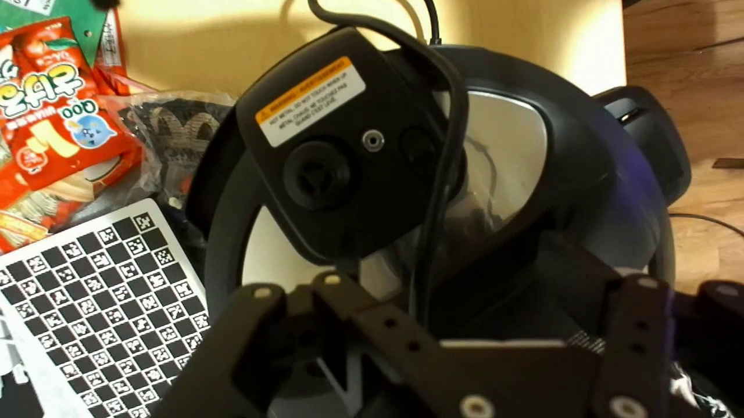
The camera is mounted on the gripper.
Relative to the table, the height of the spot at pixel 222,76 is 0.0 centimetres.
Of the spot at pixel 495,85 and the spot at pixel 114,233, the spot at pixel 114,233 is lower.
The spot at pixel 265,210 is 25.0 centimetres above the table.
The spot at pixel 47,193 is 3.7 centimetres above the table.
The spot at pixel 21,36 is 4.6 centimetres above the table.
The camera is 46.5 centimetres above the table.
